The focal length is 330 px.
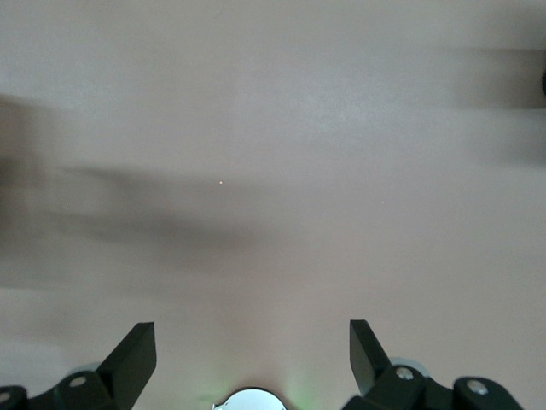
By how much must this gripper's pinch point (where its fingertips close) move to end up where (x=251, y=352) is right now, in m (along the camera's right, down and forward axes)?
(-0.041, 0.255, 0.546)

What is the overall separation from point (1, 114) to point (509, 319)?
1.084 meters

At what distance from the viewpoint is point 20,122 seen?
0.623 meters

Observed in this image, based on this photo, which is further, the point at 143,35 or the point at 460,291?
the point at 460,291

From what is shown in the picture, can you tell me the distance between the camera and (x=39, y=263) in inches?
26.92

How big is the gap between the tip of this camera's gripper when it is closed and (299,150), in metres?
0.486

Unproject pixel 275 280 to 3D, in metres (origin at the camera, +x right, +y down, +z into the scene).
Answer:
(0.002, 0.151, 0.673)

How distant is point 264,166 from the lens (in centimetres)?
62.6

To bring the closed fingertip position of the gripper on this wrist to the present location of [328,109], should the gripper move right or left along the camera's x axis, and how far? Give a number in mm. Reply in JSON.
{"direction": "right", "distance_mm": 109}

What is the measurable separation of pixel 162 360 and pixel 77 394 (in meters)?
0.711

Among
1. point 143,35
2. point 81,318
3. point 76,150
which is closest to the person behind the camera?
point 143,35

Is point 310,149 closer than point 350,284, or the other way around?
point 310,149

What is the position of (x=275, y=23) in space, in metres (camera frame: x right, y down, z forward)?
(0.000, -0.320, 0.574)

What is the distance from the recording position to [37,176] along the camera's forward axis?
2.114 ft

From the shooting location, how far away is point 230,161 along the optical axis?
626mm

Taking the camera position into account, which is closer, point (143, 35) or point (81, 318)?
point (143, 35)

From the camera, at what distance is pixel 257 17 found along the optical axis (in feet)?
1.880

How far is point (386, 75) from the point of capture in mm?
585

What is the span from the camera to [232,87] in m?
0.598

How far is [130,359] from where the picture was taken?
123 mm

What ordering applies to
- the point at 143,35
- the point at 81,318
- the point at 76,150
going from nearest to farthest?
the point at 143,35
the point at 76,150
the point at 81,318

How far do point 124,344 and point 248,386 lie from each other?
0.692 meters

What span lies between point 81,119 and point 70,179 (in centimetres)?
12.1

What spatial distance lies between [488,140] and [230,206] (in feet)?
1.625

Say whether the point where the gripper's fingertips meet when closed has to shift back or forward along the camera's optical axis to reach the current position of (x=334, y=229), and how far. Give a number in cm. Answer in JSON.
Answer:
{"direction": "forward", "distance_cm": 48.3}

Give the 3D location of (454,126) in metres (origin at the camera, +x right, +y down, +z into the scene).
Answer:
(0.328, -0.145, 0.599)

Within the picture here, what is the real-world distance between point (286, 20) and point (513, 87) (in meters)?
0.419
